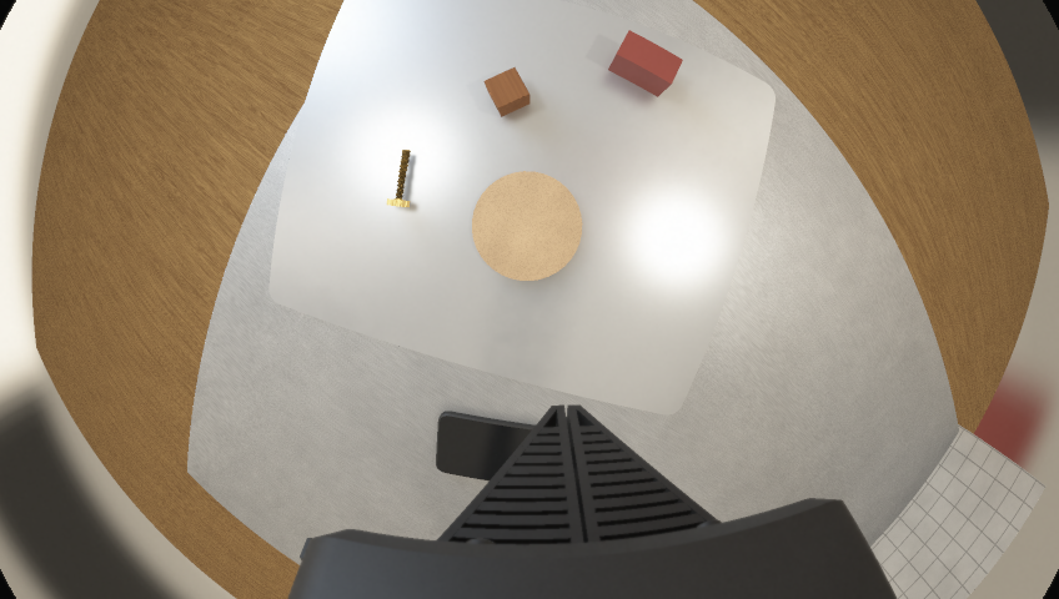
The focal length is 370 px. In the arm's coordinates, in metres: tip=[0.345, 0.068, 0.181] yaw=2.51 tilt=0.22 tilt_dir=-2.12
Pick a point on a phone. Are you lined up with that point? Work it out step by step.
Phone: at (476, 443)
Going straight down, the gripper lands at: (544, 284)
Error right in the image ≈ -0.063 m
Error up in the image ≈ -0.150 m
Image right, in the arm's axes = (cos(yaw), sin(yaw)) = (cos(2.51), sin(2.51)) = (-0.807, 0.590)
Image up, in the arm's axes = (-sin(yaw), cos(yaw)) = (-0.590, -0.807)
Move = error right × image right + error up × image up = -0.063 × (-0.807, 0.590) + (-0.150) × (-0.590, -0.807) = (0.139, 0.084) m
New position = tip + move = (0.345, 0.068) + (0.139, 0.084) = (0.484, 0.152) m
Distance to move = √(0.139² + 0.084²) = 0.162 m
Lined up (within 0.02 m)? 0.162 ≥ 0.02, so no
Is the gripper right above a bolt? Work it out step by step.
Bolt: at (401, 181)
Going straight down, the gripper lands at: (544, 284)
Error right in the image ≈ -0.115 m
Error up in the image ≈ 0.087 m
Image right, in the arm's axes = (cos(yaw), sin(yaw)) = (cos(2.51), sin(2.51)) = (-0.807, 0.590)
Image up, in the arm's axes = (-sin(yaw), cos(yaw)) = (-0.590, -0.807)
Move = error right × image right + error up × image up = -0.115 × (-0.807, 0.590) + 0.087 × (-0.590, -0.807) = (0.041, -0.138) m
New position = tip + move = (0.345, 0.068) + (0.041, -0.138) = (0.386, -0.070) m
Distance to move = √(0.041² + (-0.138)²) = 0.144 m
Lined up (within 0.02 m)? 0.144 ≥ 0.02, so no
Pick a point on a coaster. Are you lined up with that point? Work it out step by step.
Coaster: at (527, 226)
Going straight down, the gripper lands at: (544, 284)
Error right in the image ≈ -0.014 m
Error up in the image ≈ 0.048 m
Image right, in the arm's axes = (cos(yaw), sin(yaw)) = (cos(2.51), sin(2.51)) = (-0.807, 0.590)
Image up, in the arm's axes = (-sin(yaw), cos(yaw)) = (-0.590, -0.807)
Move = error right × image right + error up × image up = -0.014 × (-0.807, 0.590) + 0.048 × (-0.590, -0.807) = (-0.017, -0.047) m
New position = tip + move = (0.345, 0.068) + (-0.017, -0.047) = (0.328, 0.021) m
Distance to move = √((-0.017)² + (-0.047)²) = 0.050 m
Lined up (within 0.02 m)? 0.050 ≥ 0.02, so no
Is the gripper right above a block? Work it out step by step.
Block: at (507, 91)
Going straight down, the gripper lands at: (544, 284)
Error right in the image ≈ -0.028 m
Error up in the image ≈ 0.152 m
Image right, in the arm's axes = (cos(yaw), sin(yaw)) = (cos(2.51), sin(2.51)) = (-0.807, 0.590)
Image up, in the arm's axes = (-sin(yaw), cos(yaw)) = (-0.590, -0.807)
Move = error right × image right + error up × image up = -0.028 × (-0.807, 0.590) + 0.152 × (-0.590, -0.807) = (-0.067, -0.139) m
New position = tip + move = (0.345, 0.068) + (-0.067, -0.139) = (0.278, -0.071) m
Distance to move = √((-0.067)² + (-0.139)²) = 0.154 m
Lined up (within 0.02 m)? 0.154 ≥ 0.02, so no
